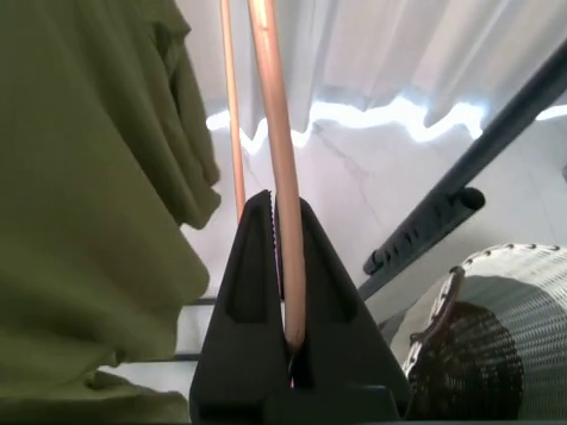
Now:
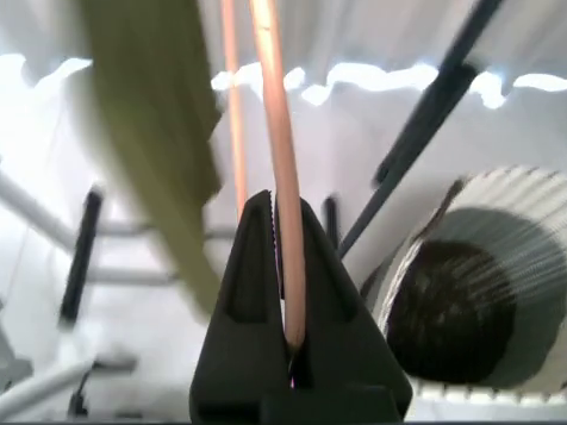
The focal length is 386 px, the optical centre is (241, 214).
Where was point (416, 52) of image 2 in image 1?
[394, 88]
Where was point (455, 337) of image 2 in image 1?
[458, 398]
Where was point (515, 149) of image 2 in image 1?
[504, 182]
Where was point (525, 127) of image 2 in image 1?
[513, 157]
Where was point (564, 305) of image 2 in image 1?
out of view
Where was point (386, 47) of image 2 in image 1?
[364, 85]
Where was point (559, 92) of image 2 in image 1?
[543, 117]
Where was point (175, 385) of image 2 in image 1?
out of view
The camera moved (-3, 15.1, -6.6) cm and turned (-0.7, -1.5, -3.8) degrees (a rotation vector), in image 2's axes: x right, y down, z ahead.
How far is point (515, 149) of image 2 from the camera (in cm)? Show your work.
In image 1: (504, 182)
Lens distortion: small
With the camera's turn undone = (504, 182) rotated by (0.7, 1.5, 3.8) degrees = (521, 195)
Disparity in y = 195 - 149 = 46 px
Pixels from centre = 195 - 214 = -19 px
Depth = (focal length × move down - pixels from centre × move ahead) / disparity = (386 × 15.1 - (-19) × (-6.6)) / 46 = (5828.6 - 125.4) / 46 = 5703.2 / 46 = 124.0 cm
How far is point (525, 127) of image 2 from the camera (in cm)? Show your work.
In image 1: (513, 157)
Lens distortion: too large to triangulate
Depth by eye ≈ 125.2 cm
